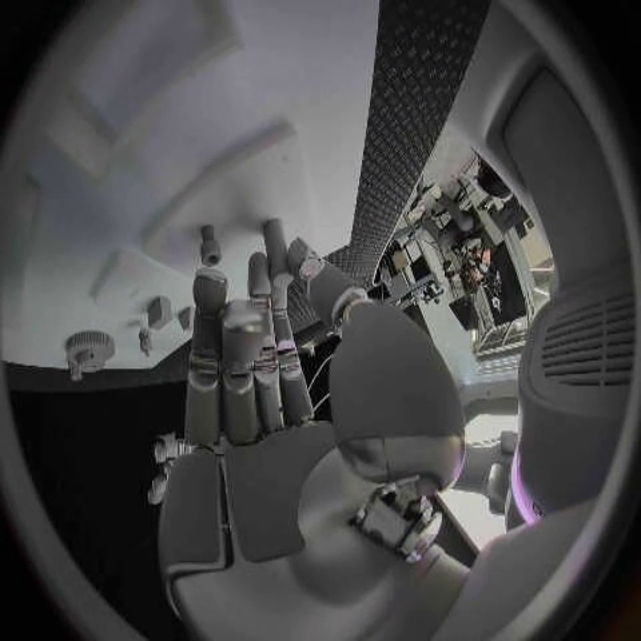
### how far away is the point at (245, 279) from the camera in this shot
About 18.3 cm.

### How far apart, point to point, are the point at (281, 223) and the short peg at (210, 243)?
About 5.4 cm.

